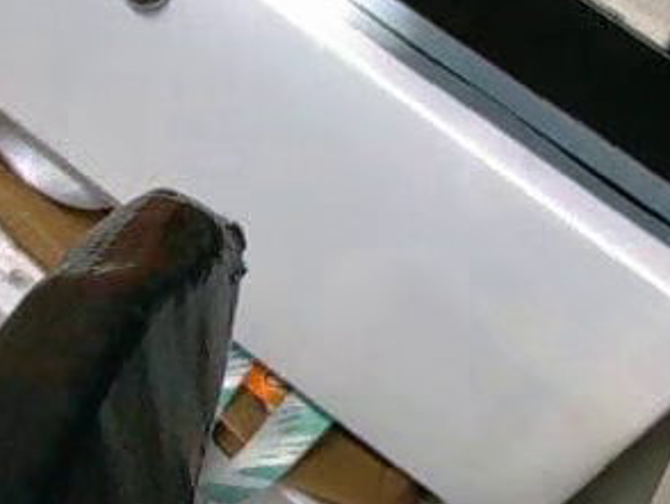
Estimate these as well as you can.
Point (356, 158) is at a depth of twenty-eight centimetres.
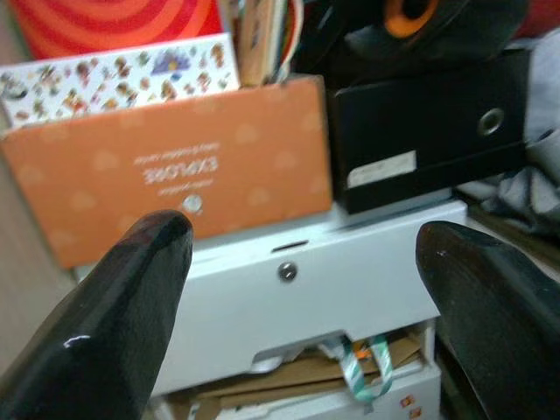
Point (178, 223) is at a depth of nine centimetres.
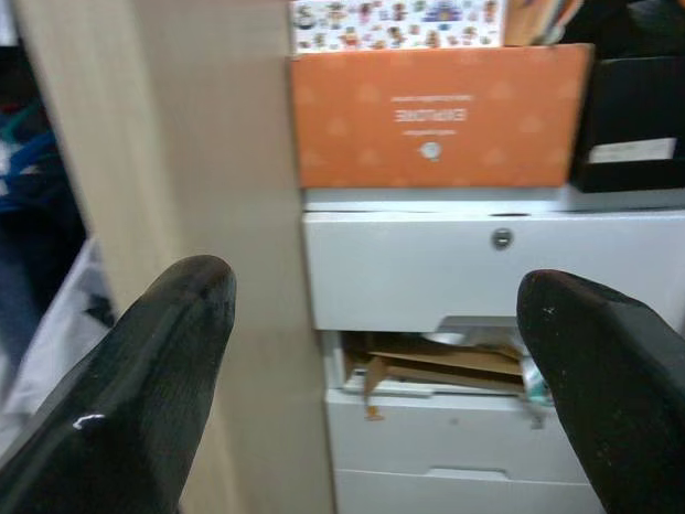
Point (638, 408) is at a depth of six centimetres.
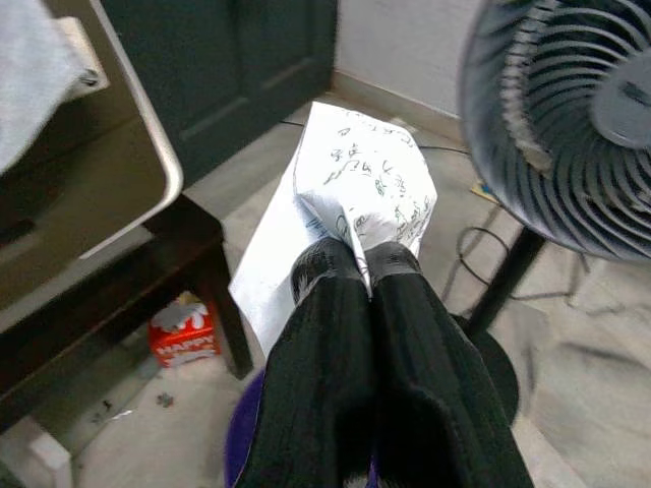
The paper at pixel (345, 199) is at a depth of nine centimetres.
